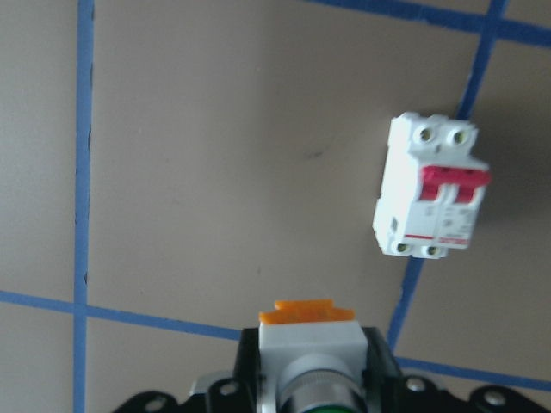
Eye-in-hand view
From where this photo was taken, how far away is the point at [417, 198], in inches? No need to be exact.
~8 in
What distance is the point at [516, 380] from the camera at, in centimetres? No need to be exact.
~31 cm
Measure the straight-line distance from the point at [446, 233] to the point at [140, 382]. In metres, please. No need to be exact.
~0.26 m
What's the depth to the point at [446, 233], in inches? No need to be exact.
~9 in
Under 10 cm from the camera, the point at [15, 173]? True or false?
false
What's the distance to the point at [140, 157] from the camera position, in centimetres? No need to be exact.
~26 cm
